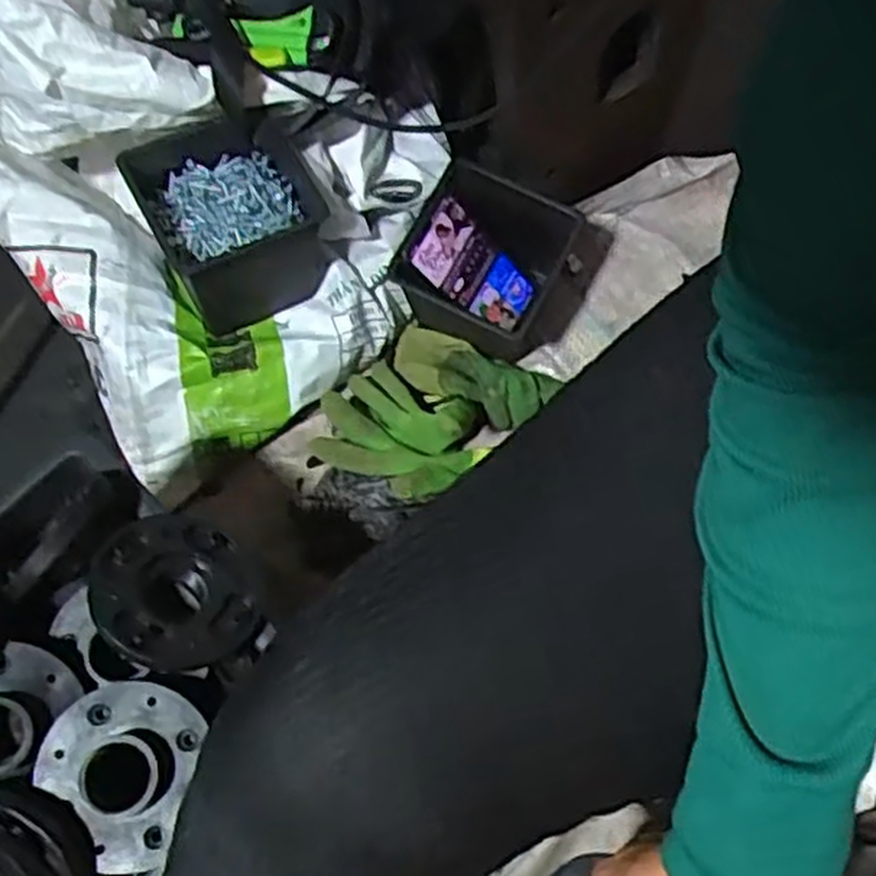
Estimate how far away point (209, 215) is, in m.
0.709
